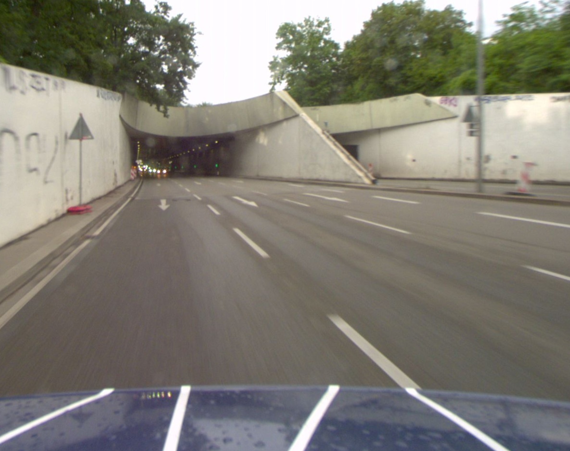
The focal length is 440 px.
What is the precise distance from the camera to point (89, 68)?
93.5ft

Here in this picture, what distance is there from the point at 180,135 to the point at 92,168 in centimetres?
3663

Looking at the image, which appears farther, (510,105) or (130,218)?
(510,105)

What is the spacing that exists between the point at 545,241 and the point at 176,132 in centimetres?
4627

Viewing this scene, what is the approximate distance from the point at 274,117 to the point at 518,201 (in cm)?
2555

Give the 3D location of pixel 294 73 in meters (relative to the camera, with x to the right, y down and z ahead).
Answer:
(0.95, -20.21, 58.14)

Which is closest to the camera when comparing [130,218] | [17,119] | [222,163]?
[17,119]

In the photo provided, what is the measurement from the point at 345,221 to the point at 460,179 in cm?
2865

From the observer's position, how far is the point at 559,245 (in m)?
9.15

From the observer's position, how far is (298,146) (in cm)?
3391

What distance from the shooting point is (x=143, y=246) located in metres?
8.72

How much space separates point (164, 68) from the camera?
127ft

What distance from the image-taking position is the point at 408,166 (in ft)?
146

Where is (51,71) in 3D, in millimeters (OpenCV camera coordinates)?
(-11590, -7550, 19136)

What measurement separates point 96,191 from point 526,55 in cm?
3250

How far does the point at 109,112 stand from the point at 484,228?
18.2 metres

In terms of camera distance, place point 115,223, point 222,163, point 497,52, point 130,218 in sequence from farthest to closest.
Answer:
point 222,163, point 497,52, point 130,218, point 115,223

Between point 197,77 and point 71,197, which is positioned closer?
point 71,197

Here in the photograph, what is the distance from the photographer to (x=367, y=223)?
11889 millimetres

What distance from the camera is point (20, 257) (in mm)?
6881

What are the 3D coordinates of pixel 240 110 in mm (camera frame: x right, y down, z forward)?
(-4771, -11831, 44617)

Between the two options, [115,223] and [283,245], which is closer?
[283,245]

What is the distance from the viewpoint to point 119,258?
7.57 m
